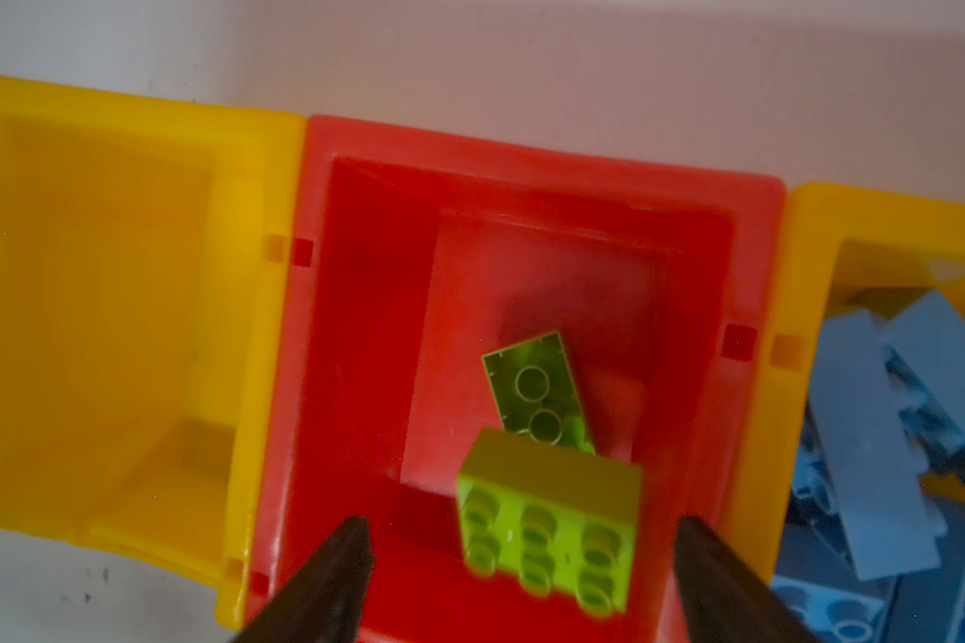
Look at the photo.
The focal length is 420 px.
Input: More than 6 cm wide: is that true of the green lego at (550, 504)?
A. No
B. Yes
Output: A. No
Input: camera to the green lego at (550, 504) distance pls
A. 26.1 cm
B. 11.2 cm
C. 17.1 cm
Output: B. 11.2 cm
